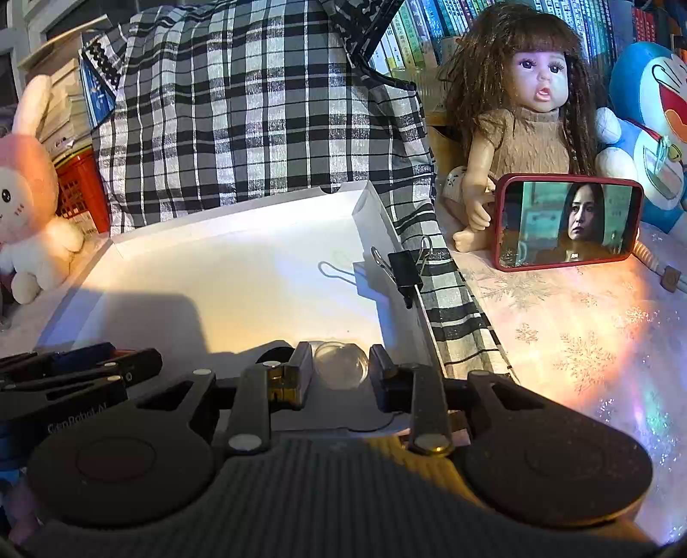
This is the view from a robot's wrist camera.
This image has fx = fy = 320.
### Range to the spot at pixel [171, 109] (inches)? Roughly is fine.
It's 11 in away.

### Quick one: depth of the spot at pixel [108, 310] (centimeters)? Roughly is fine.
It's 25 cm away.

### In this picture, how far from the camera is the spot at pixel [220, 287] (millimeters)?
Around 255 mm.

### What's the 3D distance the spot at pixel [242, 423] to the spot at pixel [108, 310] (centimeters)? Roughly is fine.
Around 27 cm, point to point.

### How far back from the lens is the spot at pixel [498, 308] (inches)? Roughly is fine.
Its depth is about 8 in.

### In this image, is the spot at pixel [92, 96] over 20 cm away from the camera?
Yes

